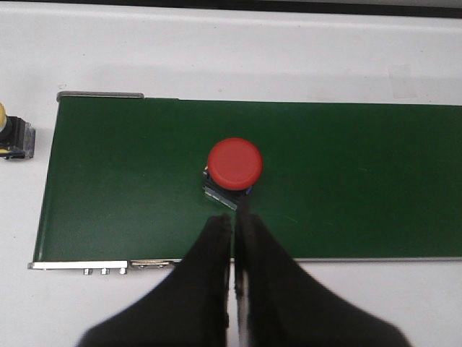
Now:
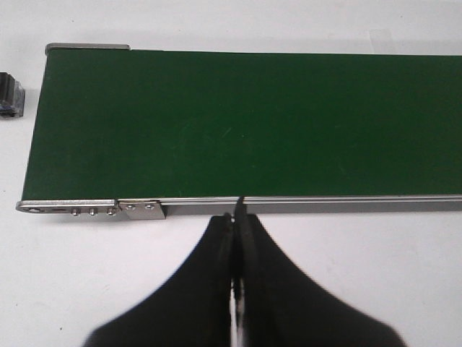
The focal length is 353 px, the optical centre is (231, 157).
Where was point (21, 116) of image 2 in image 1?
[31, 157]
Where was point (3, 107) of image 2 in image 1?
[13, 151]
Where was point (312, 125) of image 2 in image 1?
[330, 180]
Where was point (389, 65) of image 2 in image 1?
[410, 115]
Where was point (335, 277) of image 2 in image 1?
hidden
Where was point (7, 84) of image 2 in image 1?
[17, 128]
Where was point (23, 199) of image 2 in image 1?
[35, 260]
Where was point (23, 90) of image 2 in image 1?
[33, 130]
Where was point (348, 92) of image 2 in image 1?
[367, 144]
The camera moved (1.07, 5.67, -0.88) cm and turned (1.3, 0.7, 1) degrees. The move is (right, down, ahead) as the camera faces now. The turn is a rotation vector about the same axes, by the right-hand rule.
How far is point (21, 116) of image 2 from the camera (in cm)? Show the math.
Same point in image 1: (31, 157)
Lens distortion: small
Corrected for the turn = (31, 157) rotated by (-1.3, -0.7, -1) degrees = (25, 169)
Parallax in y = 169 - 116 = 53 px
Pixels from centre = 169 - 157 = 12 px
Depth = (focal length * move down - pixels from centre * move ahead) / parallax = (353 * 5.67 - 12 * (-0.88)) / 53 = (2001.51 - (-10.56)) / 53 = 2012.07 / 53 = 38.0 cm
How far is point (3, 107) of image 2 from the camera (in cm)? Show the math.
Same point in image 1: (13, 151)
Lens distortion: small
Corrected for the turn = (13, 151) rotated by (-1.3, -0.7, -1) degrees = (7, 163)
Parallax in y = 163 - 107 = 56 px
Pixels from centre = 163 - 157 = 6 px
Depth = (focal length * move down - pixels from centre * move ahead) / parallax = (353 * 5.67 - 6 * (-0.88)) / 56 = (2001.51 - (-5.28)) / 56 = 2006.79 / 56 = 35.8 cm
